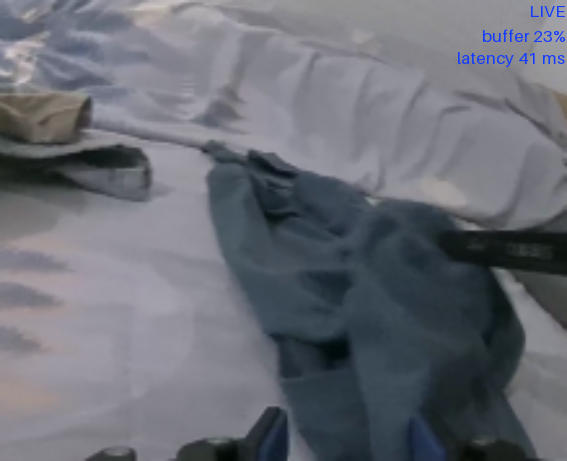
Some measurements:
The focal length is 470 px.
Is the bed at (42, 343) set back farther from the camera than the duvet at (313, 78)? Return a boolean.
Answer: False
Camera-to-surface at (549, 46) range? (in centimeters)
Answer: Approx. 143.2 cm
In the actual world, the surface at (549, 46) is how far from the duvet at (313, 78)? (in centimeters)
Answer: Approx. 109.1 cm
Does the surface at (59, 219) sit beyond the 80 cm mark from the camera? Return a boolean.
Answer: False
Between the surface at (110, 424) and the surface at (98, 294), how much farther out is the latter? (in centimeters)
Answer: Approx. 8.1 cm
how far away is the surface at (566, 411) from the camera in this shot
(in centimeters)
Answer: Approx. 33.2 cm
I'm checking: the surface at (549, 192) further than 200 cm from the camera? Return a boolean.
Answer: False
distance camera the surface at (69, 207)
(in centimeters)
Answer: Approx. 36.6 cm
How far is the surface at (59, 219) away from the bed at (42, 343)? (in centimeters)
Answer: Approx. 14.8 cm
